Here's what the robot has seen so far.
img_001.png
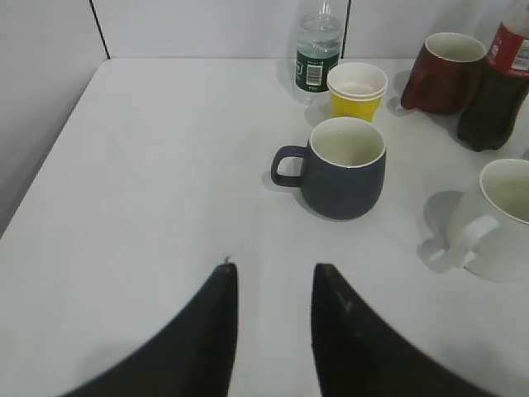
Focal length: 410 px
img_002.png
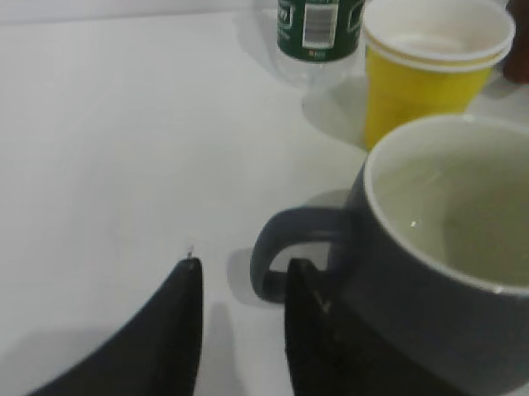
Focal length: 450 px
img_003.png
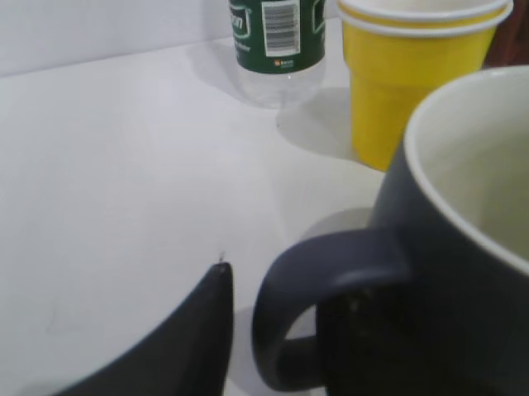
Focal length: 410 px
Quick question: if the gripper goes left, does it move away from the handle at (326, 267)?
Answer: Yes.
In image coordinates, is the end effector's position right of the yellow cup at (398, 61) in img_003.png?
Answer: No.
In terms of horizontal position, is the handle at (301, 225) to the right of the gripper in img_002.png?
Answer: Yes.
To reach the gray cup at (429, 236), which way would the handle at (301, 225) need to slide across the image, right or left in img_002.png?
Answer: Right.
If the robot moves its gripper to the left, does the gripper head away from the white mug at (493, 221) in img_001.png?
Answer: Yes.
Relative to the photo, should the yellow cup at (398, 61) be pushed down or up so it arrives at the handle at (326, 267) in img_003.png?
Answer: Down.
